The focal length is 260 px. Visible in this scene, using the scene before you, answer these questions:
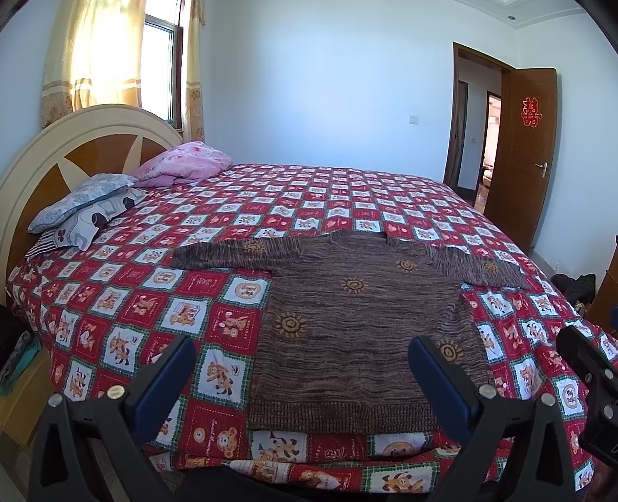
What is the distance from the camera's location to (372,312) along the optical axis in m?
0.427

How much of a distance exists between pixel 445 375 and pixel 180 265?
548 millimetres

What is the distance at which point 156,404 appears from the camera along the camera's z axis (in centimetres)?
6.5

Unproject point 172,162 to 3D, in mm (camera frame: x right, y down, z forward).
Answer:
(-764, -507, 1223)

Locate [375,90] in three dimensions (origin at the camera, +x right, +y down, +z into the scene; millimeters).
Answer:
(656, -1571, 2068)

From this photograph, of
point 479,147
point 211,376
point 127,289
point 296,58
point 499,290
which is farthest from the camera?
point 479,147

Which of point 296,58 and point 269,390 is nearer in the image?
point 269,390

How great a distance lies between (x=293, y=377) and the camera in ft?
1.063

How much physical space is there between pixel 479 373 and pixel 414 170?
247.9cm

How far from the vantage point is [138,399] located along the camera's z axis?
0.057 meters

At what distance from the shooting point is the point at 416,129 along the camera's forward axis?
2203mm

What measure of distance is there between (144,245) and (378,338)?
63.3cm

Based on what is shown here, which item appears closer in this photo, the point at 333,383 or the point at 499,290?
the point at 333,383

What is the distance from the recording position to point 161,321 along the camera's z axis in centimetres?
37.1

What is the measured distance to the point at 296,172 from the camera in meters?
1.430

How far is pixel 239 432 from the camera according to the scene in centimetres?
25.5

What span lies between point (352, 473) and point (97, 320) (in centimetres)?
49.3

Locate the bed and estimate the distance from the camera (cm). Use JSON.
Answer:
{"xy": [349, 197], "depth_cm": 101.7}
